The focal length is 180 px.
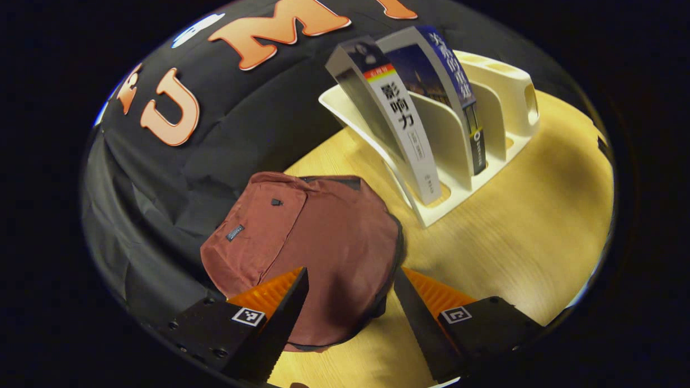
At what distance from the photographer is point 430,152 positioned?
0.179 m

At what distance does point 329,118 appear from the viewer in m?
0.534

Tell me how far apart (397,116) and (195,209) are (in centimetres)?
72.9

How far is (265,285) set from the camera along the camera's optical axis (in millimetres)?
106

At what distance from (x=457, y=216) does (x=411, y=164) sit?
0.095m

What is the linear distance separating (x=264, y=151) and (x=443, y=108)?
1.741ft

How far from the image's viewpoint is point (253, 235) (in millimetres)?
293

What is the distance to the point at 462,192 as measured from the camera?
0.206 m

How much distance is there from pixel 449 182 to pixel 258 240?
0.329 m

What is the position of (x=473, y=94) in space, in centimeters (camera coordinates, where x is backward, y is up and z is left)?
(-13.2, 12.9, -14.3)

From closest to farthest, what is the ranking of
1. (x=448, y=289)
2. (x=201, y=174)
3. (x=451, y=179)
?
(x=448, y=289) → (x=451, y=179) → (x=201, y=174)

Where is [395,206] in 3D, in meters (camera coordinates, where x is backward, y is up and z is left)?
(-0.261, -0.020, -0.075)

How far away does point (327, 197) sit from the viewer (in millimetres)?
269

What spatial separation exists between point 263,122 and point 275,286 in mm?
509

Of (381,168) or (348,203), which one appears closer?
(348,203)

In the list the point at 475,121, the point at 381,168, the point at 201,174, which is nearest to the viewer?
the point at 475,121

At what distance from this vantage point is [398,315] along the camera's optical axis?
145 millimetres

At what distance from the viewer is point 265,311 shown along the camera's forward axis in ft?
0.245

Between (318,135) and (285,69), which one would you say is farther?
(318,135)

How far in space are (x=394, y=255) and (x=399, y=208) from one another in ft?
0.303

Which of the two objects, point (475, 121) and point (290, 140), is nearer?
point (475, 121)

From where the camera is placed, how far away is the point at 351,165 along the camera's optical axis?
16.11 inches

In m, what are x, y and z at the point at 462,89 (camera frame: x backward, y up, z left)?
(-0.129, 0.128, -0.125)
